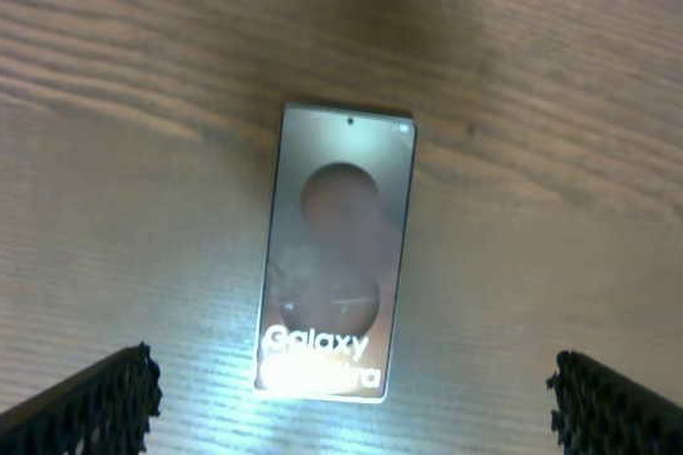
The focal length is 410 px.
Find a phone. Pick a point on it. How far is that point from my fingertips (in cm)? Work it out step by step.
Where the fingertips would meet: pixel (359, 373), depth ≈ 9.5 cm
Phone: pixel (344, 164), depth ≈ 22.8 cm
Ahead = object depth - fingertip depth = 22.8 - 9.5 = 13.3 cm
Right of the fingertips ≈ -1.0 cm
Down from the fingertips ≈ -6.9 cm
Distance = √(ahead² + right² + down²) = √(13.3² + (-1.0)² + (-6.9)²) = 15.0 cm
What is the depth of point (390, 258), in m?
0.236
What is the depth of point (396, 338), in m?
0.248
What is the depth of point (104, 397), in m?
0.078
